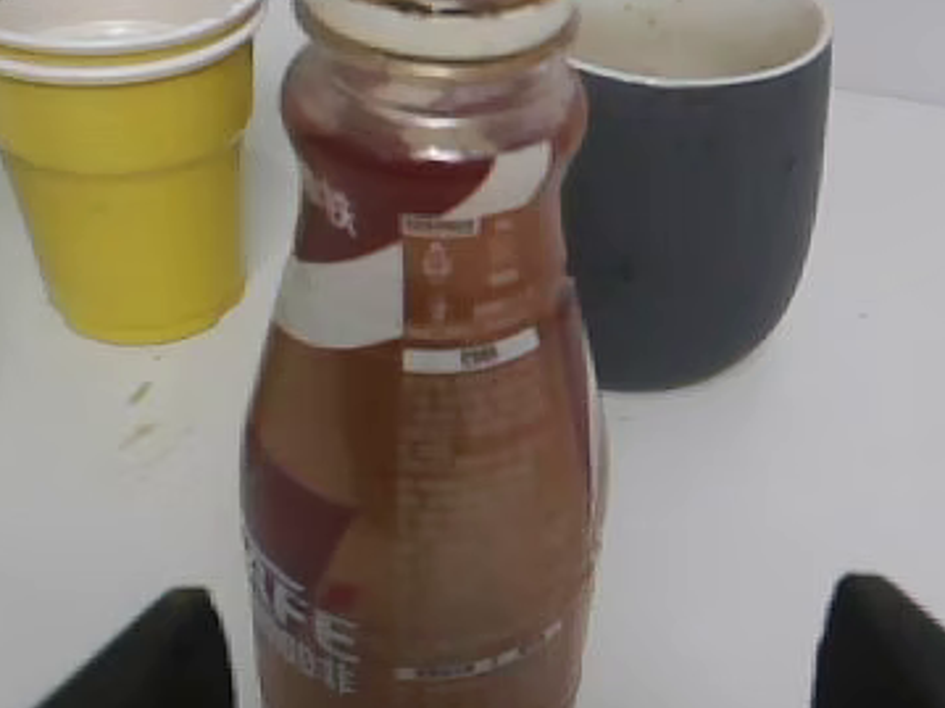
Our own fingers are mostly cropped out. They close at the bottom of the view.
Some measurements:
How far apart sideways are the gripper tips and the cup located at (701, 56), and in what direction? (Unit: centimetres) right 4.7cm
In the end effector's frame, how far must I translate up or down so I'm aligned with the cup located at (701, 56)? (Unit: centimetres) up 2.1cm
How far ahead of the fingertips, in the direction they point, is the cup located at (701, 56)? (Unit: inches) 9.3in
